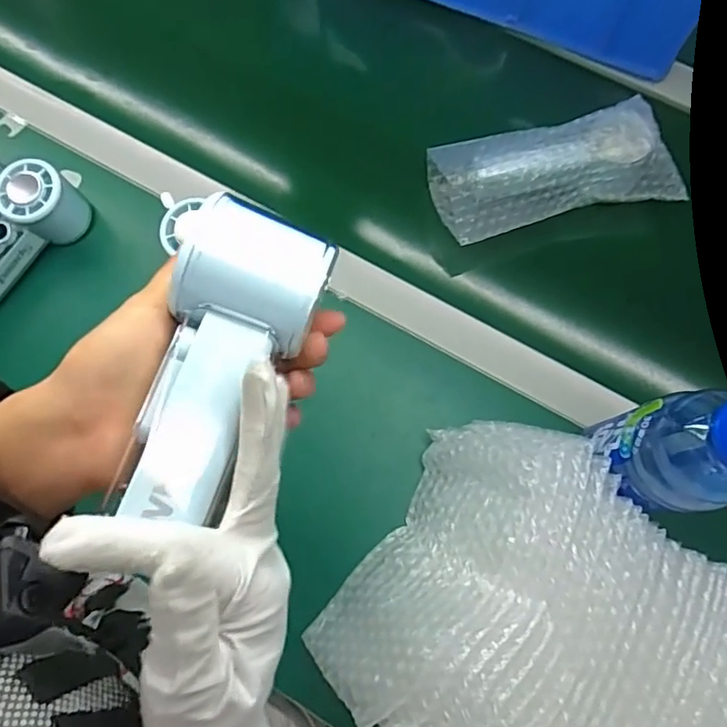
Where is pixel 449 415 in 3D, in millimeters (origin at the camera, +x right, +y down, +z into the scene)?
(72, 43, 481)

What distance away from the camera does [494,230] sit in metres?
0.498

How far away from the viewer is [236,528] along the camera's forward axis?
21.9 cm

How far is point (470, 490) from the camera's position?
42.0 centimetres

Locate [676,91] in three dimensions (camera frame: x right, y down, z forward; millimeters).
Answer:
(311, -270, 571)

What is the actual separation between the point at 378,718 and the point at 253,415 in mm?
238

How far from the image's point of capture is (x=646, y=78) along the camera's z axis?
57.1 centimetres

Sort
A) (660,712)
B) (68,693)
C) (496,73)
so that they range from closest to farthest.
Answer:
(68,693)
(660,712)
(496,73)

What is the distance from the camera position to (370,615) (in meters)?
0.408

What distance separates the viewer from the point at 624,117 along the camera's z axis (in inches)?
19.82

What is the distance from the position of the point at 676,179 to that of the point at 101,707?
1.805ft

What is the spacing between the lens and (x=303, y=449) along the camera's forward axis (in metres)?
0.510

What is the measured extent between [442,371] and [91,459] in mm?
321

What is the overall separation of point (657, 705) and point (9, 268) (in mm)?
583

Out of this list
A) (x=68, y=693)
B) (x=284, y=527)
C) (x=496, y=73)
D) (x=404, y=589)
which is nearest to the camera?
(x=68, y=693)

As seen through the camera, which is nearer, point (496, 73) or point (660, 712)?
point (660, 712)

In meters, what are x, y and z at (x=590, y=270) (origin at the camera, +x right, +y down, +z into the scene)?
(0.299, -0.122, 0.757)

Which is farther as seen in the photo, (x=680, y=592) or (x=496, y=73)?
(x=496, y=73)

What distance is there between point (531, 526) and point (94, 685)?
25.5 cm

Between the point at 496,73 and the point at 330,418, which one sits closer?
the point at 330,418

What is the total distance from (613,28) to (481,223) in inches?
9.62

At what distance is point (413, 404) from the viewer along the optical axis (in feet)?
1.610

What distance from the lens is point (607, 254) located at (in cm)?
72.7
